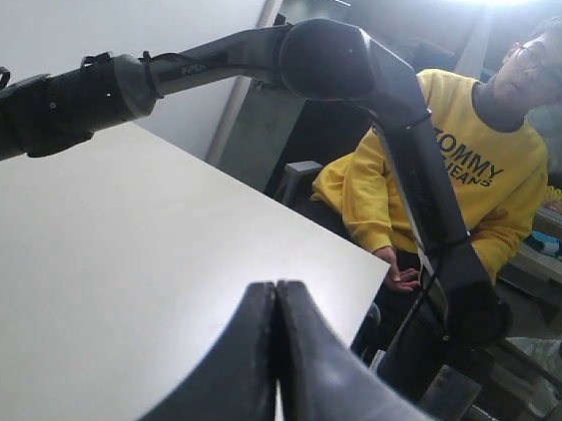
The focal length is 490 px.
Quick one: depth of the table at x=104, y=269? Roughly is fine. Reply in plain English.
55 cm, roughly.
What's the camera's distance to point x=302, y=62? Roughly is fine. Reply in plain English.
Estimated at 43 cm.
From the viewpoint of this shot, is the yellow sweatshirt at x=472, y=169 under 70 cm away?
no
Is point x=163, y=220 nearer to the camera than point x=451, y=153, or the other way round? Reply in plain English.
Point x=163, y=220 is closer to the camera.
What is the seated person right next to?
The white table
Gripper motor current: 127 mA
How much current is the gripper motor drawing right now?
127 mA
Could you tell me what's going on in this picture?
A black jointed robot arm reaches over a white table while a person in a yellow top sits beside it.
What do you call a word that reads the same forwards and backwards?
It is called a palindrome.
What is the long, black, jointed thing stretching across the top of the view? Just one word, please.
Arm
